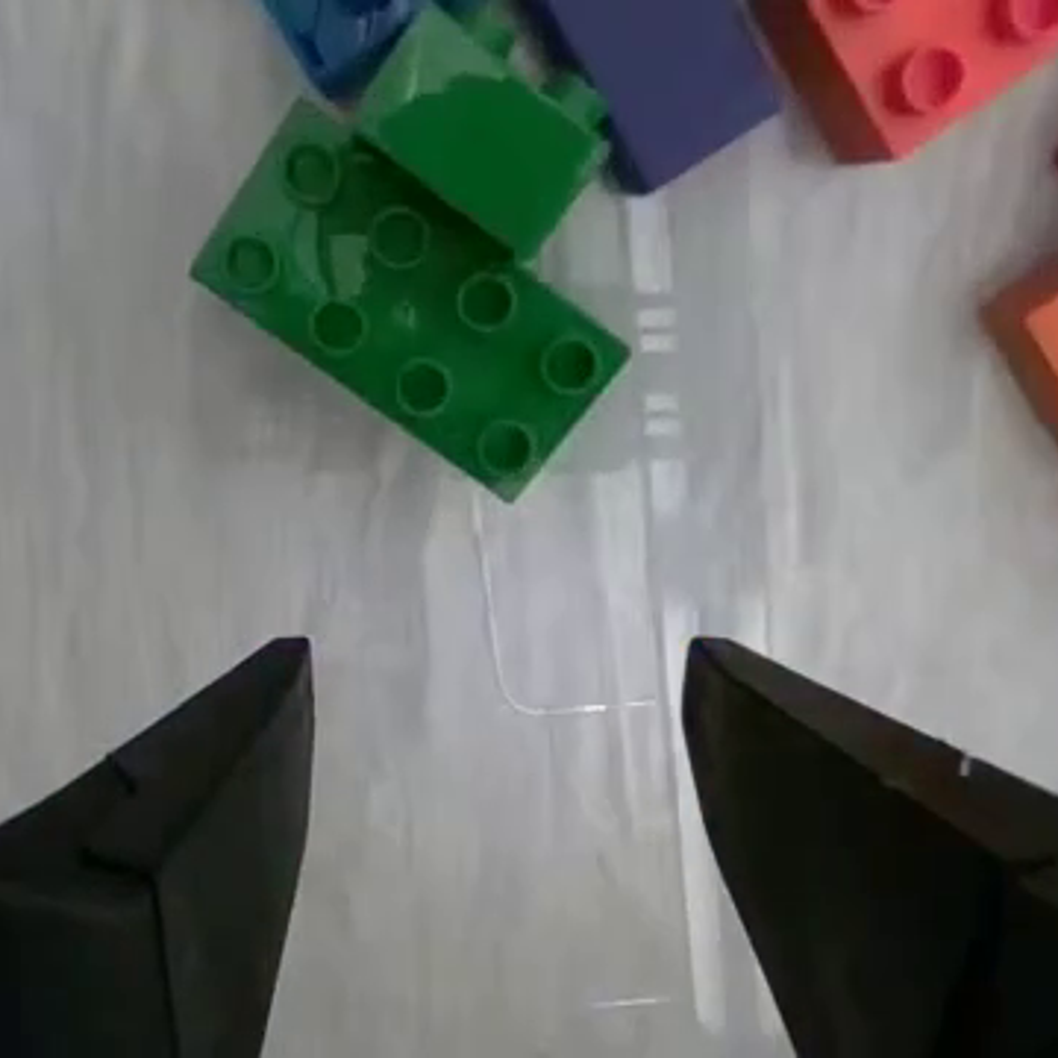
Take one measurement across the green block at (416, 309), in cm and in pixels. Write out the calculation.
Real size ≈ 6.3 cm
Endpoints: (244, 184), (575, 424)
Size in pixels = √((575 - 244)² + (424 - 184)²) = 409 px
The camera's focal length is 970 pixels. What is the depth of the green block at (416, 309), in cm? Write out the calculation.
Distance = focal length · real size / size in pixels = 970 · 6.3 / 409 = 14.9 cm
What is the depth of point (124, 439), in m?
0.18
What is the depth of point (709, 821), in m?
0.10
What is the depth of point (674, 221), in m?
0.16
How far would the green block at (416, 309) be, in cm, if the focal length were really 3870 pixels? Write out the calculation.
Distance = focal length · real size / size in pixels = 3870 · 6.3 / 409 = 59.6 cm
